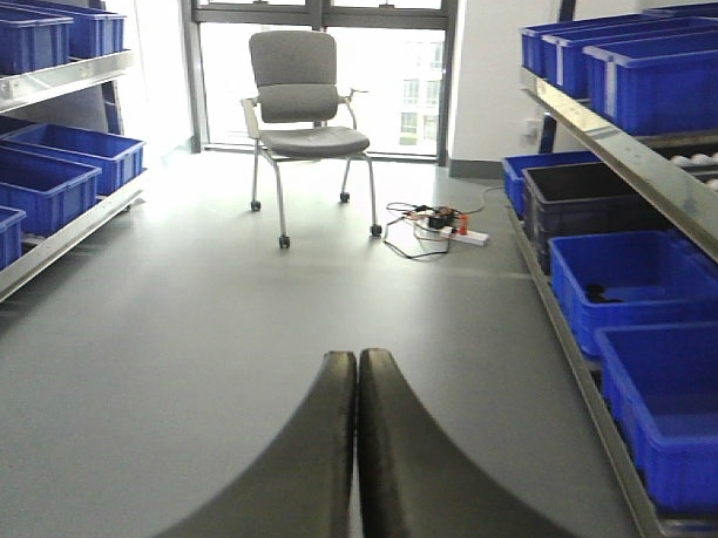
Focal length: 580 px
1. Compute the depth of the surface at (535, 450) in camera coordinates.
~1.46 m
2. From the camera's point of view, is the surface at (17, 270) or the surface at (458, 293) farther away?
The surface at (458, 293)
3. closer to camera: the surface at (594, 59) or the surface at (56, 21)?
The surface at (594, 59)
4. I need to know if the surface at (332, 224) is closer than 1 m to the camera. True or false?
False
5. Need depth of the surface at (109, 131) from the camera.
~2.84 m
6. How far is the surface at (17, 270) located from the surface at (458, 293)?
~1.51 m
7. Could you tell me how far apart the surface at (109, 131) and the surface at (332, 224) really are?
~1.19 m
